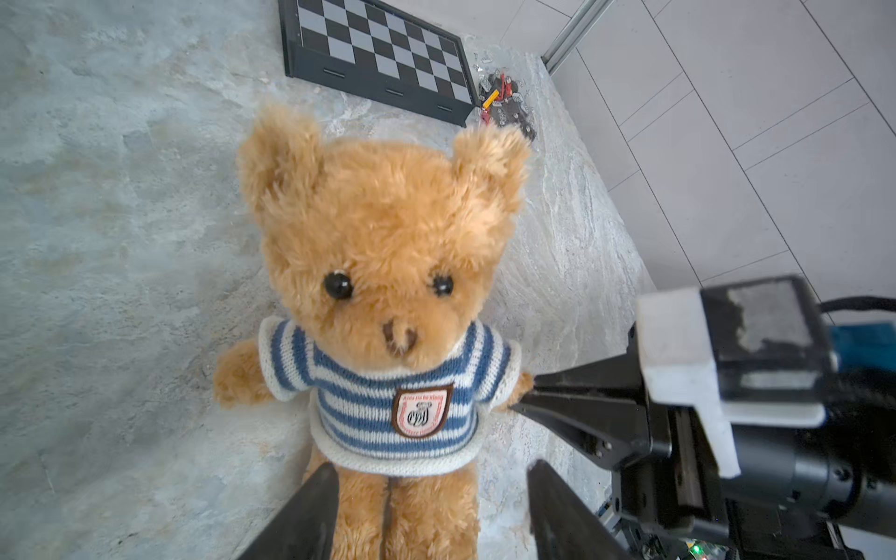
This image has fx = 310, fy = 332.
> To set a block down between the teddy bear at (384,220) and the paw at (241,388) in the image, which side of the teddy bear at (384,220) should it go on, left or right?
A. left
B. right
A
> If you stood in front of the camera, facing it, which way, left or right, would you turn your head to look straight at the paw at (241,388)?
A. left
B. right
B
